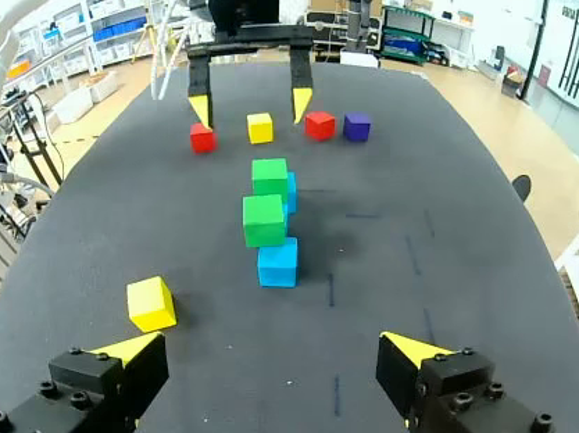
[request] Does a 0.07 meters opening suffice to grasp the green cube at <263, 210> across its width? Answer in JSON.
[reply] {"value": true}
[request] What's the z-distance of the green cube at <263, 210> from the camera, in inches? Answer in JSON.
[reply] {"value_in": 8.7}
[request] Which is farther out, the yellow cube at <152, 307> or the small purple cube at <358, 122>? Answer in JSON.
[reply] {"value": "small purple cube"}
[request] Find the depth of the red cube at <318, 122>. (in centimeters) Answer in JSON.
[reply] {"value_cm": 36.8}
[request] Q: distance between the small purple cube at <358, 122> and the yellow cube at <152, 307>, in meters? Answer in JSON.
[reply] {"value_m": 0.335}
